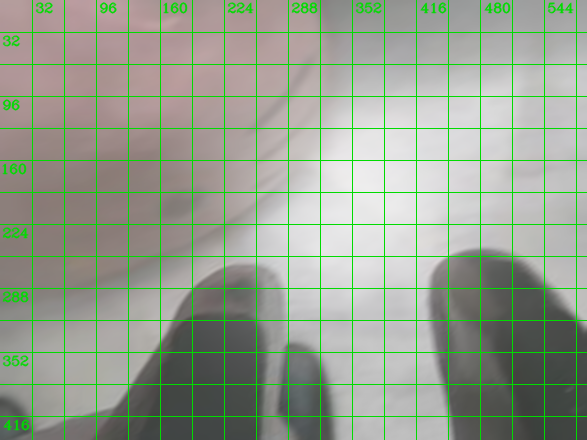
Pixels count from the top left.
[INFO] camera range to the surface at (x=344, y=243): 63cm
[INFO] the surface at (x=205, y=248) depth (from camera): 64cm
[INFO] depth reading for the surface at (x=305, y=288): 62cm
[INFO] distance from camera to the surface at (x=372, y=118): 64cm
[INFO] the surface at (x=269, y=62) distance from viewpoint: 48cm
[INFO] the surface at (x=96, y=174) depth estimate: 49cm
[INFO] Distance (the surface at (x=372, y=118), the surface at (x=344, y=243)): 11cm
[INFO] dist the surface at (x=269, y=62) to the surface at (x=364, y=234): 21cm
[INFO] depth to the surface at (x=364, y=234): 63cm
